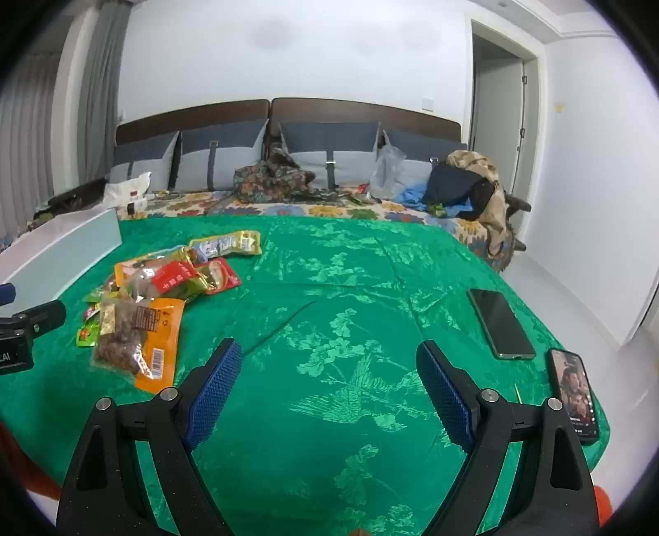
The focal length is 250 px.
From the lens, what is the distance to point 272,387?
8.98 inches

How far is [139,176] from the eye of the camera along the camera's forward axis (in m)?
1.184

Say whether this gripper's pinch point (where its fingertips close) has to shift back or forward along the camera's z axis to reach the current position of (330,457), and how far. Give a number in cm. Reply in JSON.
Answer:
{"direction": "forward", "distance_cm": 3.9}

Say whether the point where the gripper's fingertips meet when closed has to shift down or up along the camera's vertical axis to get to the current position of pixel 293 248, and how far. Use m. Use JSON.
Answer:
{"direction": "up", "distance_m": 0.085}

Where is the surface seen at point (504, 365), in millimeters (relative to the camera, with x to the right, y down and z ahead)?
(226, 118, 251)

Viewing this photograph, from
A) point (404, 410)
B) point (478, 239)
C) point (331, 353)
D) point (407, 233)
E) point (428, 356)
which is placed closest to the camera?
point (428, 356)

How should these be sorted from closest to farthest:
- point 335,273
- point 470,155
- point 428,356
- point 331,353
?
point 428,356 < point 331,353 < point 335,273 < point 470,155

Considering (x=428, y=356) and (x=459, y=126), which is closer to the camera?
(x=428, y=356)

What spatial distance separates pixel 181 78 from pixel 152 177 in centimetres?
79.0

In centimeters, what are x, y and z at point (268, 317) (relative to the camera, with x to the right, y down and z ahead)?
(-7.5, 5.8, 32.1)

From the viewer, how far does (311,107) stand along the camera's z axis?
1330mm

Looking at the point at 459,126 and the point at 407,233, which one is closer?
the point at 407,233

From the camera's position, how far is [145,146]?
1220 mm

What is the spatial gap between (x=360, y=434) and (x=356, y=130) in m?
1.505

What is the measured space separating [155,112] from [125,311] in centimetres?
189.3

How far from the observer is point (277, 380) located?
23.7 cm

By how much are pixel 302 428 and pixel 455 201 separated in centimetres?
130.6

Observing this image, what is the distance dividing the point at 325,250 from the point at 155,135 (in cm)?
167.9

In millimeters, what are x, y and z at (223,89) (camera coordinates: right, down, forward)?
(-685, -1220, 1269)

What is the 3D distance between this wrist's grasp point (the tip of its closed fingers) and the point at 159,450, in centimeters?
9.7

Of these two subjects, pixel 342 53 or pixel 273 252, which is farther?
pixel 342 53

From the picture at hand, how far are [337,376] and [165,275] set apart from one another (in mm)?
238

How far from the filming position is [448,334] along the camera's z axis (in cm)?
30.7

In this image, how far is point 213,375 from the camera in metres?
0.084

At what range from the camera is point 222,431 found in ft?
0.581

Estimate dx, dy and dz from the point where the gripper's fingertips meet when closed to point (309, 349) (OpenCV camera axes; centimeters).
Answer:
(-2.0, 5.0, 14.9)

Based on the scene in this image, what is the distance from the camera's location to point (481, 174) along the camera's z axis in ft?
3.799
